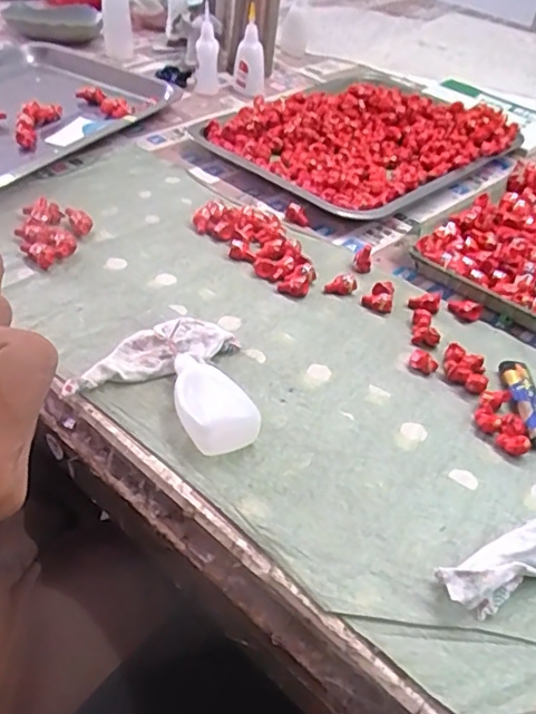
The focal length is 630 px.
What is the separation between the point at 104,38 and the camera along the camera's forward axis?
93.8 centimetres

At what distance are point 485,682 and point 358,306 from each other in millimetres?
314

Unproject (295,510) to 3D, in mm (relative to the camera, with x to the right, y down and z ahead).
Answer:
(16, 91, 362)

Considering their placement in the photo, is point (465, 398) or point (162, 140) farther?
point (162, 140)

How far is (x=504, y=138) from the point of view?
73.8cm

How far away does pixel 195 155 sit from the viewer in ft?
2.37

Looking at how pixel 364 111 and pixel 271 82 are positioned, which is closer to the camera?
pixel 364 111

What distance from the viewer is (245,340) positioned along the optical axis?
18.89 inches

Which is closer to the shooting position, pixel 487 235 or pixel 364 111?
pixel 487 235

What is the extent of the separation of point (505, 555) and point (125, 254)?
39.0cm

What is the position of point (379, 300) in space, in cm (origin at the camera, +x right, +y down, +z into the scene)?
(9.1, -4.5, 52.7)

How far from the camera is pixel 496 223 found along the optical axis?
606 millimetres

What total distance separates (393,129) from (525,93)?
1.053 feet

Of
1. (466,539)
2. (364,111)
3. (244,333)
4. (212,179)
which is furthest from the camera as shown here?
(364,111)

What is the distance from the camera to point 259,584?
0.34 meters

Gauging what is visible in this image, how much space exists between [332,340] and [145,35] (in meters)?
0.77

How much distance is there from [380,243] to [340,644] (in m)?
0.42

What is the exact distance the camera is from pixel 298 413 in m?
0.43

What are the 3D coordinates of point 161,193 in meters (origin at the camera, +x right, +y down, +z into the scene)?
(-0.110, -0.165, 0.656)

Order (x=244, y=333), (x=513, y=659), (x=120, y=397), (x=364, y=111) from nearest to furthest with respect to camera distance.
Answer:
(x=513, y=659)
(x=120, y=397)
(x=244, y=333)
(x=364, y=111)

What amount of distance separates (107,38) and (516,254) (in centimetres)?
68.5

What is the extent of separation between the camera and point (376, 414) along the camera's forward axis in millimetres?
434

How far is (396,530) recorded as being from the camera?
356mm
